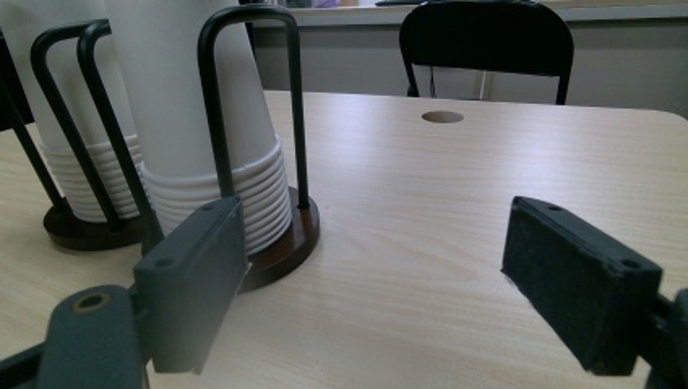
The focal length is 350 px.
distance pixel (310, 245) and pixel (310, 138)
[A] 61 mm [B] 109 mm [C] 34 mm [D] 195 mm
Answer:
[D]
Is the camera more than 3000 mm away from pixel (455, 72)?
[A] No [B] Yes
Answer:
[A]
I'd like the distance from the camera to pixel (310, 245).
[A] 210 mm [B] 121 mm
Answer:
[A]
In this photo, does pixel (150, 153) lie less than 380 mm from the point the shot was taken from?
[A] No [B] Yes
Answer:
[B]
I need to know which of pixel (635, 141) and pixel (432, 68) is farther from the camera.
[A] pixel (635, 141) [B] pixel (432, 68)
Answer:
[B]
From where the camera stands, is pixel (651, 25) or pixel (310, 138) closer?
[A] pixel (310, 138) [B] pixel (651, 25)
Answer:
[A]
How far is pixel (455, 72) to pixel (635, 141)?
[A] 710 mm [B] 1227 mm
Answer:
[B]
